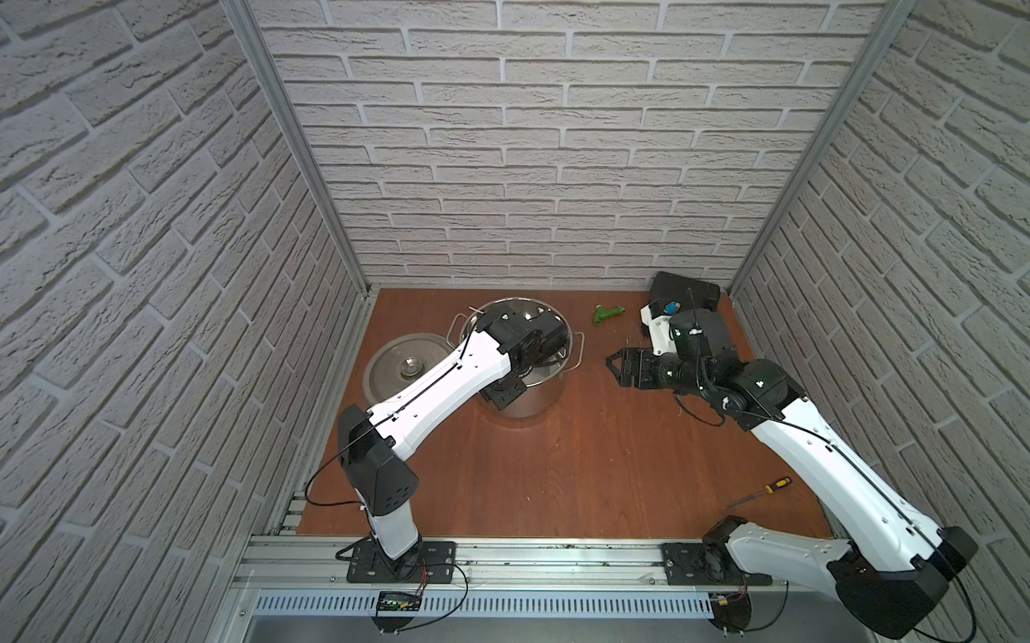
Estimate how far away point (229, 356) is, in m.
0.709
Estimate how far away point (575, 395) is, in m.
0.999
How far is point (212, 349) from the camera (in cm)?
66.9
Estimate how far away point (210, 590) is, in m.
0.683
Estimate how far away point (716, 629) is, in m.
0.700
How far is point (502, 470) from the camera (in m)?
0.876
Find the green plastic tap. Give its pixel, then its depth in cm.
(601, 313), 115.5 cm
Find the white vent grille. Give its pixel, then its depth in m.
(360, 604), 0.714 m
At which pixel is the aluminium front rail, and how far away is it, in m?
(489, 566), 0.772 m
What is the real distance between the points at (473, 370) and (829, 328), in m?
0.839
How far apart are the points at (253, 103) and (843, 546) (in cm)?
122.3
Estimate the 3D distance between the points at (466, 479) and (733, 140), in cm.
98.9
